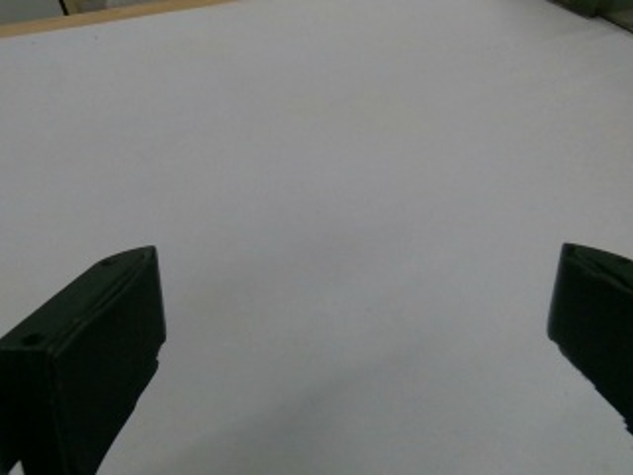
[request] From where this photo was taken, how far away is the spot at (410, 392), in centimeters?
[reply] Approximately 14.4 centimeters.
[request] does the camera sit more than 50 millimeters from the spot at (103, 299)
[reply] Yep.
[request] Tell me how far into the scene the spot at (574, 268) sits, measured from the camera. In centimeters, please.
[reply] Around 8.6 centimeters.
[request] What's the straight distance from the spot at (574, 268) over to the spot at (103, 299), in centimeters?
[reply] Around 8.7 centimeters, point to point.
